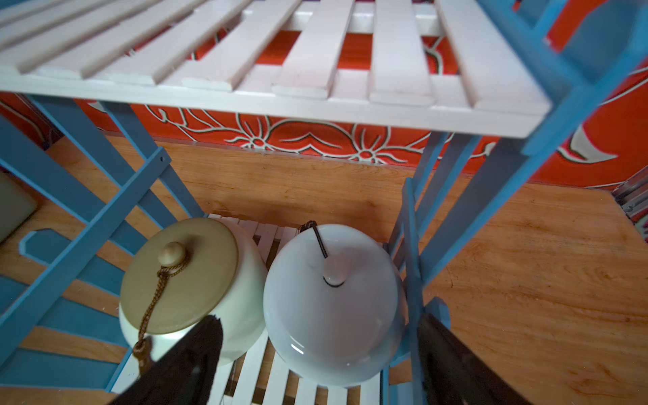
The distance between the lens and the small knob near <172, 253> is 186 mm.
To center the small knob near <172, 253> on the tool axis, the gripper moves 120 mm left and 34 mm down.
